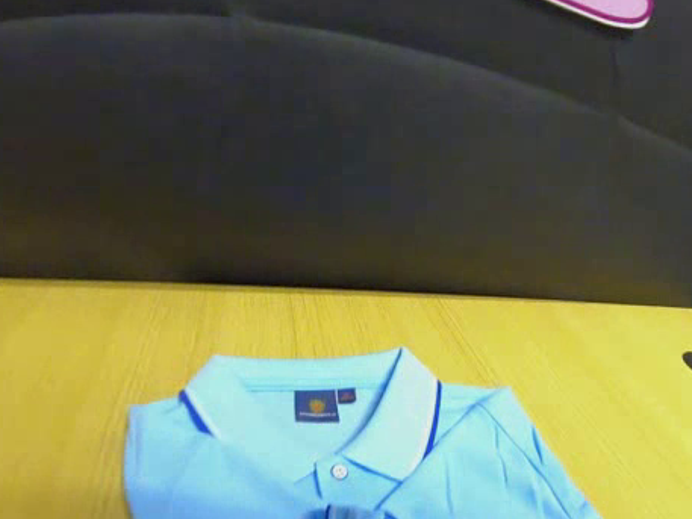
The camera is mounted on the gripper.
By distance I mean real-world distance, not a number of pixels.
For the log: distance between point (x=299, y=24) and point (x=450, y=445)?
approx. 311 mm
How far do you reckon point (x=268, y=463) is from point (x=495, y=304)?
approx. 306 mm
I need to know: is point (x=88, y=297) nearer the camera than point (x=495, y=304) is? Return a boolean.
true
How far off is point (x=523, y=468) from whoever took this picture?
approx. 258 mm
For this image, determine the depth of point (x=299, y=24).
approx. 266 mm
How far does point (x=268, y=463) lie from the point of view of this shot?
approx. 245 mm
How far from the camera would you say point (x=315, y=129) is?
approx. 318 mm
